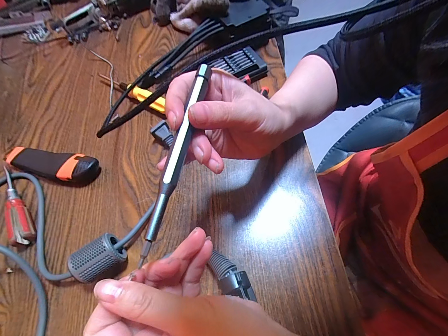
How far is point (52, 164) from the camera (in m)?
0.30
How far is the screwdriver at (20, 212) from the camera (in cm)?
29.3
